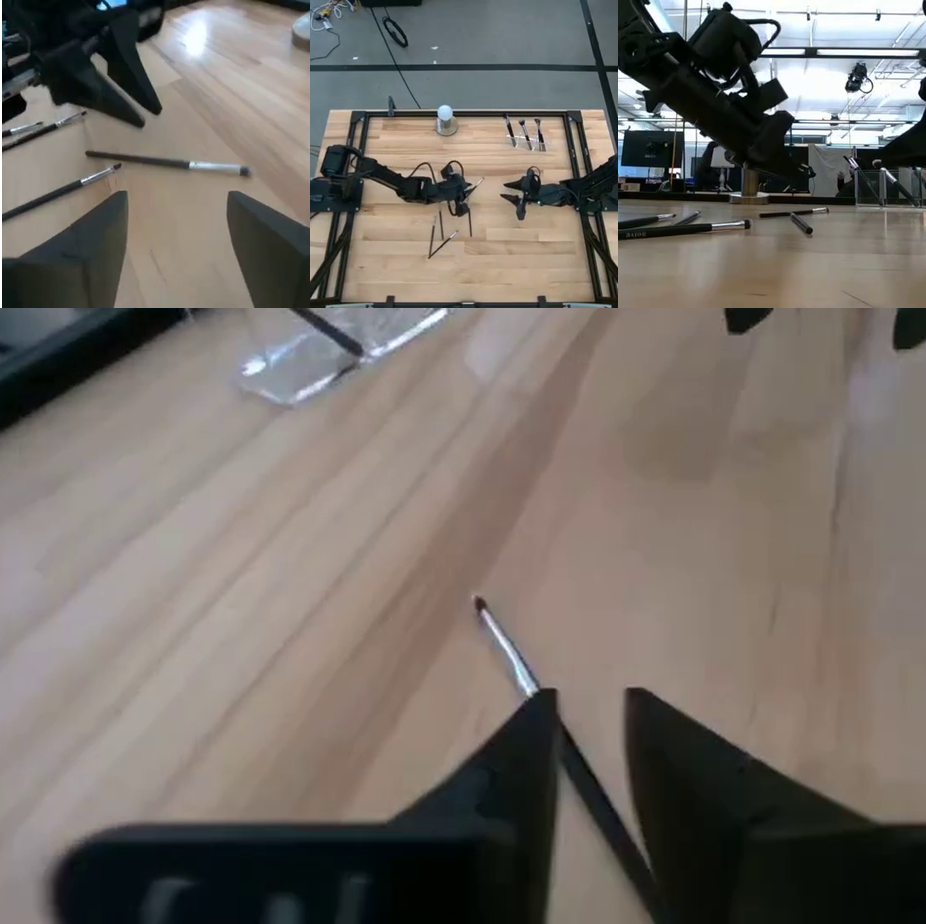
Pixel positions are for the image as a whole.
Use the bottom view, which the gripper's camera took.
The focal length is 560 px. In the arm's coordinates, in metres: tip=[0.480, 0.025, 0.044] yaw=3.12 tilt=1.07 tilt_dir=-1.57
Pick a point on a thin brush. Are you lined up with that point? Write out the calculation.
Thin brush: at (514, 664)
Spot straight below the gripper: (591, 815)
Error right in the picture ~ -0.022 m
Error up in the picture ~ 0.048 m
Picture right, in the arm's axes = (cos(yaw), sin(yaw)) = (cos(3.12), sin(3.12)) = (-1.000, 0.022)
Picture up, in the arm's axes = (-sin(yaw), cos(yaw)) = (-0.022, -1.000)
Move = error right * picture right + error up * picture up = -0.022 * (-1.000, 0.022) + 0.048 * (-0.022, -1.000) = (0.021, -0.048) m
New position = tip + move = (0.480, 0.025) + (0.021, -0.048) = (0.501, -0.023) m
Distance to move = sqrt(0.021**2 + (-0.048)**2) = 0.052 m
Lined up (within 0.02 m)? 0.052 >= 0.02, so no
